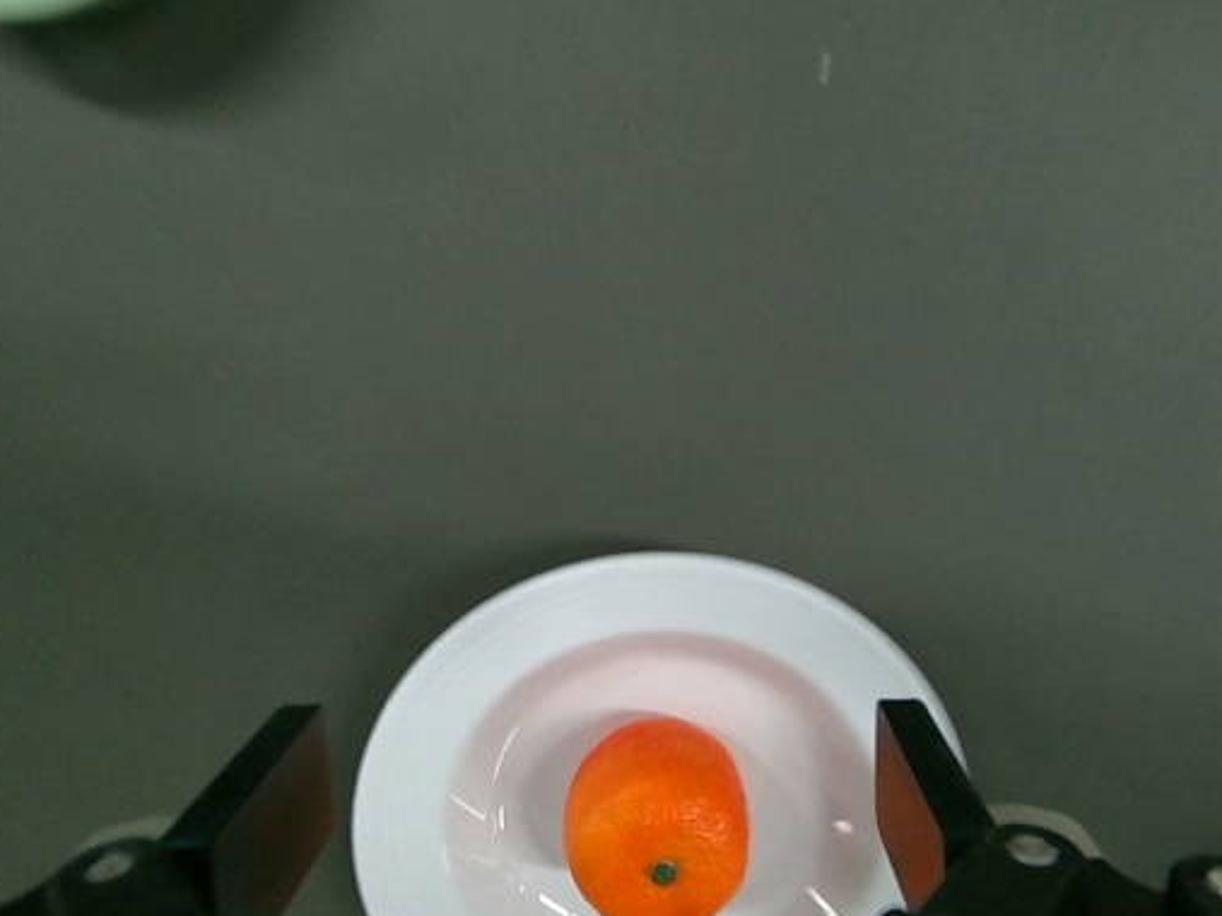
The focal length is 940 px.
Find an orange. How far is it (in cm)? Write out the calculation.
Pixel: (659, 828)
Endpoints: (565, 826), (748, 826)
Size in pixels = 748 - 565 = 183 px
True size ~ 6.3 cm
Distance = focal length * true size / size in pixels = 940 * 6.3 / 183 = 32.4 cm
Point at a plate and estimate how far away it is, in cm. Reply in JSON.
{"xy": [432, 750], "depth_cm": 33.1}
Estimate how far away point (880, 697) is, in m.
0.330
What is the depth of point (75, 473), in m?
0.341
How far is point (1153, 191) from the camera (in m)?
0.328
